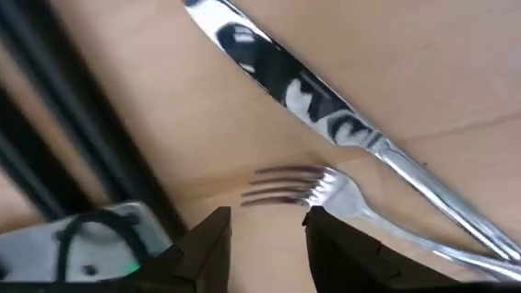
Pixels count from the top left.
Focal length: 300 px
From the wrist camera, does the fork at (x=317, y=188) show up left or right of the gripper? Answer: Right
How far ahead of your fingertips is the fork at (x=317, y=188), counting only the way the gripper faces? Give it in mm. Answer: Around 53 mm
